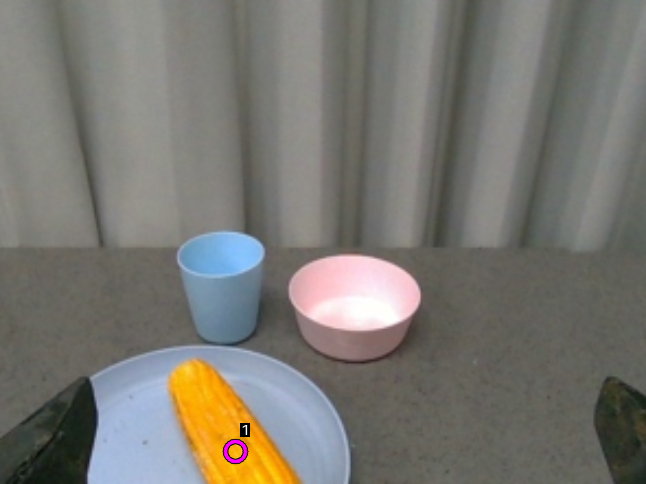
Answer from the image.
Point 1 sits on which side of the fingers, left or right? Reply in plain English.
Looks like left.
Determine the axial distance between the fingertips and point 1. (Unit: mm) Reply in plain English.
About 197 mm, forward only.
